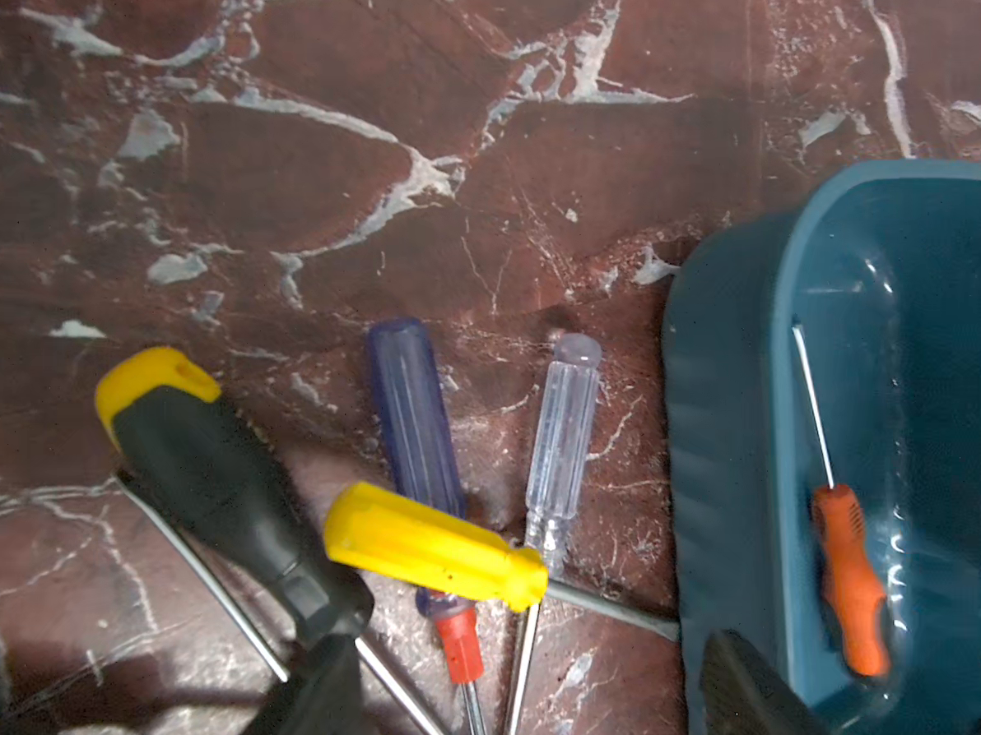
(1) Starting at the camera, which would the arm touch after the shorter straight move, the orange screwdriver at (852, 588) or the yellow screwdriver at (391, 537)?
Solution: the yellow screwdriver
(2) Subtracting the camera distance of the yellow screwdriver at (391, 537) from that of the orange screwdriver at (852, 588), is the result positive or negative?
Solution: positive
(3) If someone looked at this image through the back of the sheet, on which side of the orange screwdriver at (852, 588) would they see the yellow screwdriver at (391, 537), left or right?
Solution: right
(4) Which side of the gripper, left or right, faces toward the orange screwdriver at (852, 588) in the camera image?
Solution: right
